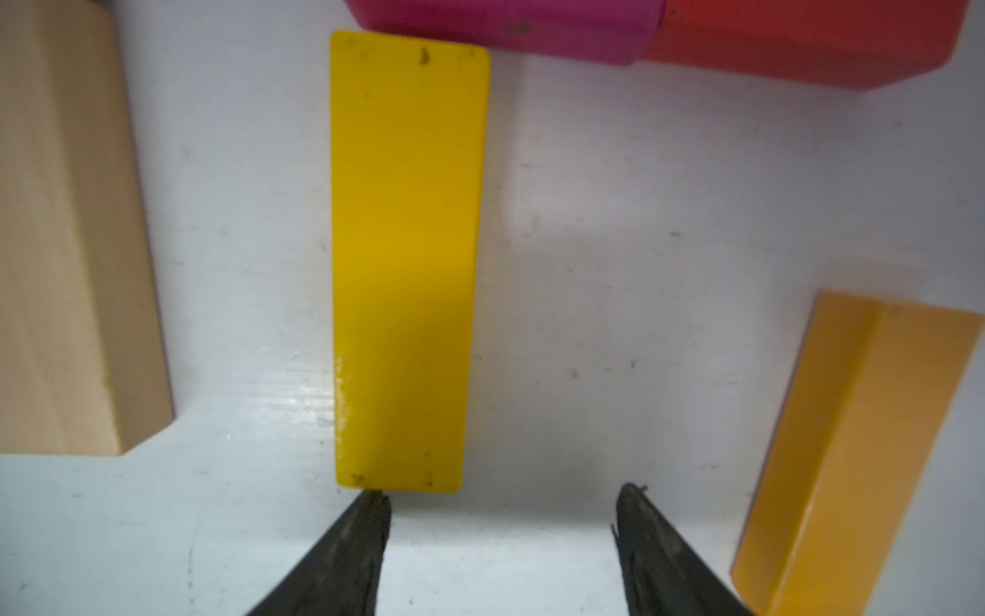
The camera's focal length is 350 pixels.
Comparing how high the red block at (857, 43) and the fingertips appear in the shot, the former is higher.
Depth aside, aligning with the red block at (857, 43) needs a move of 66mm to the right and 101mm up.
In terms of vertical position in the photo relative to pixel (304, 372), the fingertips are further down.
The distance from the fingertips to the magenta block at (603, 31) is 106mm.
